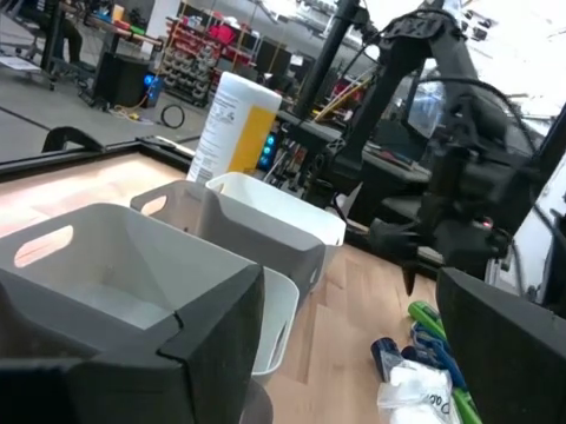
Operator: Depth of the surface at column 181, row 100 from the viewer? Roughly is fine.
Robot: about 375 centimeters
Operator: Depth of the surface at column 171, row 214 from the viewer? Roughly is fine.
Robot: about 47 centimeters
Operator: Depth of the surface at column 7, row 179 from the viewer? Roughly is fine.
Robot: about 51 centimeters
